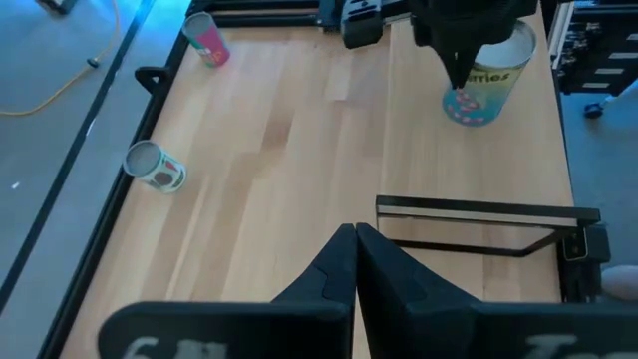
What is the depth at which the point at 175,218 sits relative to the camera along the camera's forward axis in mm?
568

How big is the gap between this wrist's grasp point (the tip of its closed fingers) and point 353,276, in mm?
39

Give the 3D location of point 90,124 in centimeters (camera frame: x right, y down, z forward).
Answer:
(-140.3, -35.7, 193.3)

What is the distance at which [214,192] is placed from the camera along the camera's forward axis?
575 millimetres

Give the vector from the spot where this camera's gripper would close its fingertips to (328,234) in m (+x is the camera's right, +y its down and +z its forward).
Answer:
(0.000, 0.063, 0.402)

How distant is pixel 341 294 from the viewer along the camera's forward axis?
0.061 metres

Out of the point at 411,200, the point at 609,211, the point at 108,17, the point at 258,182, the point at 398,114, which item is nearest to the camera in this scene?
the point at 411,200

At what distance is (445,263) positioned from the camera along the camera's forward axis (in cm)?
46.6

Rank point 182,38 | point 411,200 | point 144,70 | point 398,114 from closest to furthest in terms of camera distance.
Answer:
point 411,200
point 398,114
point 144,70
point 182,38

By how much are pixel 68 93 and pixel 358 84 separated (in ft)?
7.532

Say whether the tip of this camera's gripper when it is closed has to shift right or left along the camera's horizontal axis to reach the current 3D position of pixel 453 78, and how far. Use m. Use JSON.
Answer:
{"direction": "right", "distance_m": 0.112}

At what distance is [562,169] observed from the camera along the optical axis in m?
0.344

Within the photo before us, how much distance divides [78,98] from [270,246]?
2.223m

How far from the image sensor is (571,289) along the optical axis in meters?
0.419

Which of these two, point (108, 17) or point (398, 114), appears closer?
point (398, 114)

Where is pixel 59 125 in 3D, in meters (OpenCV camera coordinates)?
(-1.623, -0.358, 1.971)

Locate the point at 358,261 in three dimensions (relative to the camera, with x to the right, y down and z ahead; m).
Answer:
(0.010, 0.021, 0.087)

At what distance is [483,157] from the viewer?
36.4 centimetres

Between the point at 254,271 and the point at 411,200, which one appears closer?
the point at 411,200

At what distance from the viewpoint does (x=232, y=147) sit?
1.997 feet

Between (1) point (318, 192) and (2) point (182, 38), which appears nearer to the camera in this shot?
(1) point (318, 192)

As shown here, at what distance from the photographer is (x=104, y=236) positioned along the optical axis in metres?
0.567

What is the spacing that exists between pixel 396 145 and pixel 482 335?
36.5cm

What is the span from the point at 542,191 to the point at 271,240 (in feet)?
1.229

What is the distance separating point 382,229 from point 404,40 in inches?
10.93

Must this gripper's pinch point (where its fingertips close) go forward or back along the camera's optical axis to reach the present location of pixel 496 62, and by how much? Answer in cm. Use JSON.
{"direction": "forward", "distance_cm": 19.5}

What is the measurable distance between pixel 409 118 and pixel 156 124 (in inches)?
20.60
